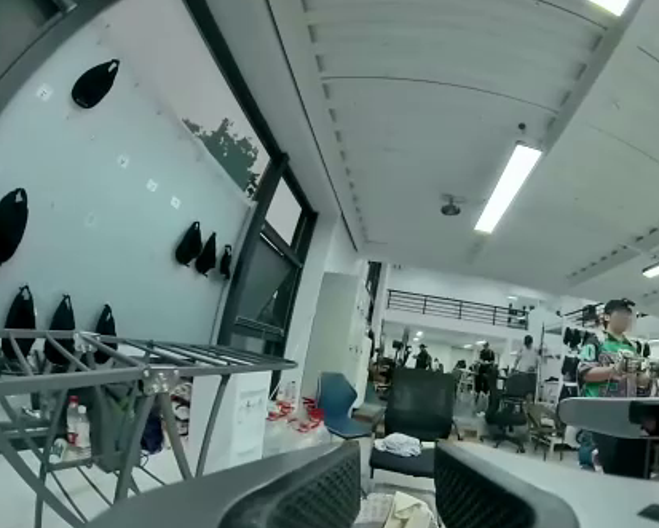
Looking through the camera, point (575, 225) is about 2.0 meters away.
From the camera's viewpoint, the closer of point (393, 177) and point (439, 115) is point (439, 115).
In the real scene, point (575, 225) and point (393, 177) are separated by 2.3 meters, point to point.
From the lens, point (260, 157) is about 2.2 meters away.
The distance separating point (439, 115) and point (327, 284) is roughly 1.9 meters.
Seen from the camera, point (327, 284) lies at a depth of 2.7 meters.
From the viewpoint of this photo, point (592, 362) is 0.9 meters away.
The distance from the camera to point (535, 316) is 3.2 meters.
